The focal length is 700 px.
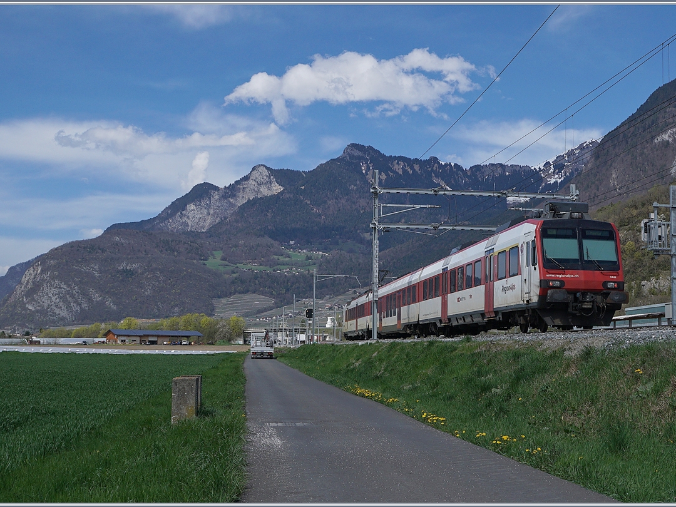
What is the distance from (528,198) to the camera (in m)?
34.8

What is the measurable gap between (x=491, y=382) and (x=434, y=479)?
775 cm

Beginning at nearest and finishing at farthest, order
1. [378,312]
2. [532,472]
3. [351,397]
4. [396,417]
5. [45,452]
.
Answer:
[532,472], [45,452], [396,417], [351,397], [378,312]

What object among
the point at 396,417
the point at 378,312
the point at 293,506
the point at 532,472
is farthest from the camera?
the point at 378,312

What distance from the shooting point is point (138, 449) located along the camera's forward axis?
9383 mm

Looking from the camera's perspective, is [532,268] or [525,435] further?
[532,268]

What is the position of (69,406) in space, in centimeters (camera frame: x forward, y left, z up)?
(1801, 687, -392)

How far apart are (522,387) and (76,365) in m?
42.9

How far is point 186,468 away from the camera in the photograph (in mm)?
7963

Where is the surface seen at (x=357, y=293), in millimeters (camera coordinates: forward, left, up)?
(69792, -1916, -3975)

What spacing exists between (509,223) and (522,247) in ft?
9.29

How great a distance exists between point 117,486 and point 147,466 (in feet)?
3.13

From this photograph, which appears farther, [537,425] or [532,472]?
[537,425]

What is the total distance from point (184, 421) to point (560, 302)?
12593 millimetres

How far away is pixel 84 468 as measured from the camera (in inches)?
328

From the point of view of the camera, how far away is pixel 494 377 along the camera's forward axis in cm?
1562

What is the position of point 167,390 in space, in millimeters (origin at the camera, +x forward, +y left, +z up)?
(23538, 5724, -4614)

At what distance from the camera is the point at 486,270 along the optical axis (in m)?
25.4

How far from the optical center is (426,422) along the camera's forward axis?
13.5m

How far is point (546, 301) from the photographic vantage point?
2060 centimetres

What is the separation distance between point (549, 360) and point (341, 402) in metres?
6.14

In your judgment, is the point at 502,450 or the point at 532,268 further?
the point at 532,268

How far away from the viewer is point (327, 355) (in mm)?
46640
